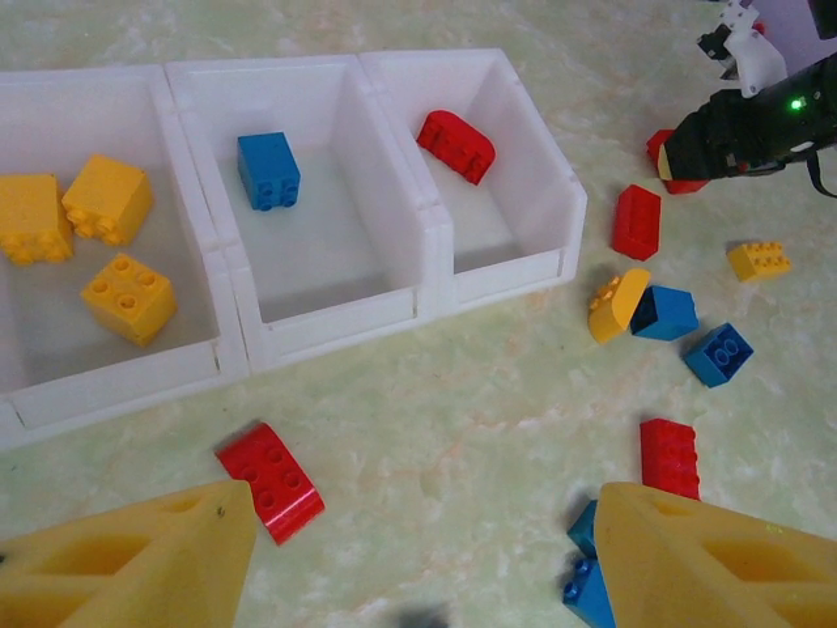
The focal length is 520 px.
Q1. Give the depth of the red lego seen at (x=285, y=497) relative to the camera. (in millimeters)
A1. 277 mm

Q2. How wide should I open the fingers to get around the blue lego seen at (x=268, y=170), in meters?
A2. 0.038 m

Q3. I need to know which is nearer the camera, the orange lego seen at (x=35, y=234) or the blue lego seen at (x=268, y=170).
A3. the orange lego

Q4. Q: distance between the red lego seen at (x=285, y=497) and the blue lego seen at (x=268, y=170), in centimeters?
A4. 20.5 cm

